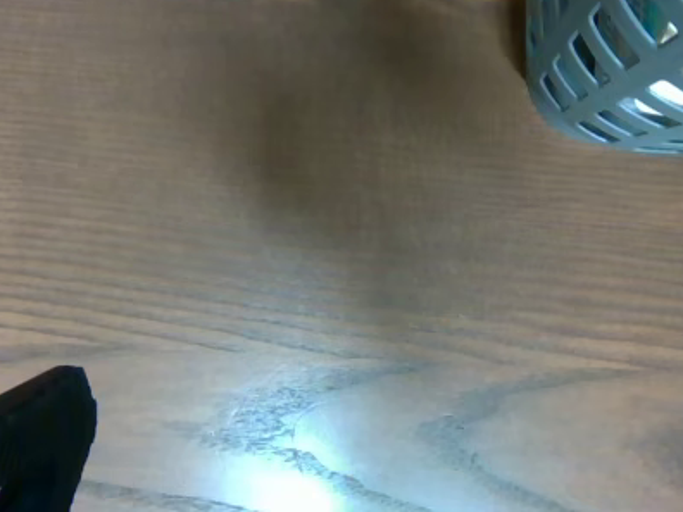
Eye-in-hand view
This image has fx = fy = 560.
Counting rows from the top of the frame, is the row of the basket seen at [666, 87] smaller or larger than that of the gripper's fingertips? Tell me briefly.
The row number is smaller for the basket seen at [666, 87].
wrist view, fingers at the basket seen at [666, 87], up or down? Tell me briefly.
Direction: up.
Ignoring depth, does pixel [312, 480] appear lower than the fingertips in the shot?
Yes.
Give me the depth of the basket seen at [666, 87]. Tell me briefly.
I'd say 177 millimeters.
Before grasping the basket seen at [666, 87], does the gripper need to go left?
No.
